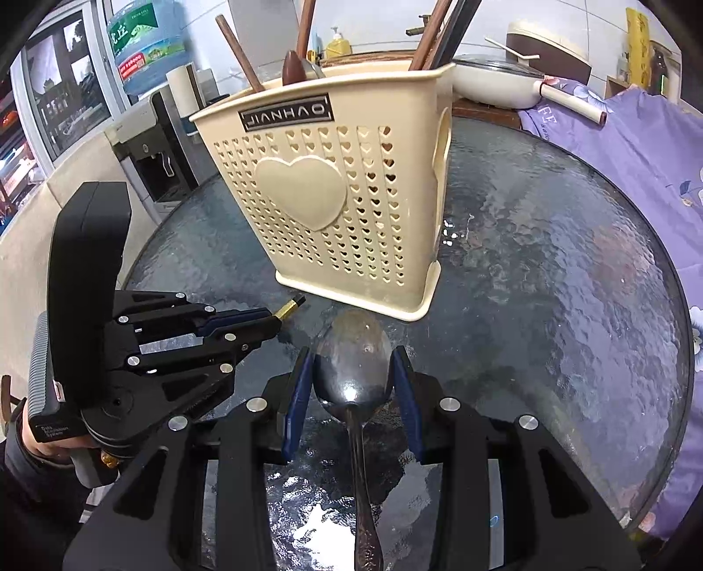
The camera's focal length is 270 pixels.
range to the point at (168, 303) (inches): 6
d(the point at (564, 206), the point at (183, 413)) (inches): 16
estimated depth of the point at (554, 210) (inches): 10
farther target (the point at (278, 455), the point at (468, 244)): point at (468, 244)
